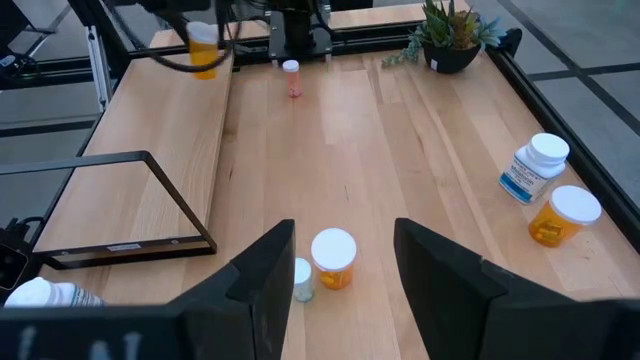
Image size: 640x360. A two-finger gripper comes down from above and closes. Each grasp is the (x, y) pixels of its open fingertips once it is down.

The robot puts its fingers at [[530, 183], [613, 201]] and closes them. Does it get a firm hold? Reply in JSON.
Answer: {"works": false, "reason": "misses"}

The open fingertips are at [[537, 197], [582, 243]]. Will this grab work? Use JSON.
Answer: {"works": true}

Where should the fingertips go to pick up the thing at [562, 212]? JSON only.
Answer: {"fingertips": [[533, 198], [592, 238]]}

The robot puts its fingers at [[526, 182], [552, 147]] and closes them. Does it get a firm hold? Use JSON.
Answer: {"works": true}

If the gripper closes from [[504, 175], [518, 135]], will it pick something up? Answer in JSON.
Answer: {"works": false, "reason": "slips"}

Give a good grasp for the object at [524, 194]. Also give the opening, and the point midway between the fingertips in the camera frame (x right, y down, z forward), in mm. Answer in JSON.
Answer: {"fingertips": [[512, 144], [563, 187]], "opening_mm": 77, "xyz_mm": [263, -16, 387]}

